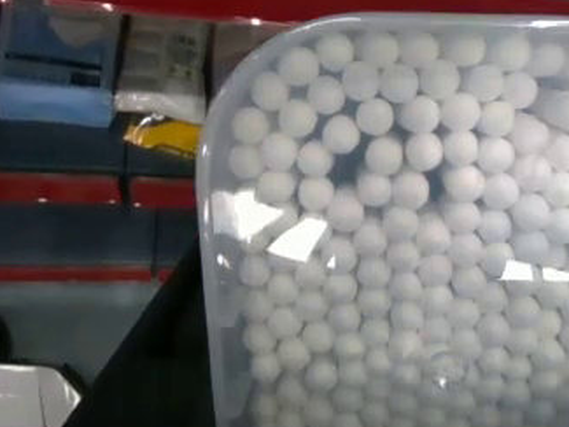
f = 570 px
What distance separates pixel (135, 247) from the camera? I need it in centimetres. Around 110 cm.
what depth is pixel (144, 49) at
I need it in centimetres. 70 cm or so.
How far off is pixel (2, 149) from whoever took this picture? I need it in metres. That's 0.71 m.
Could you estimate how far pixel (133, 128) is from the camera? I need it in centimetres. Estimated at 71 cm.
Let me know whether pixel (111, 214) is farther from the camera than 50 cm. Yes
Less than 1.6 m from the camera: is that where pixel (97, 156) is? Yes
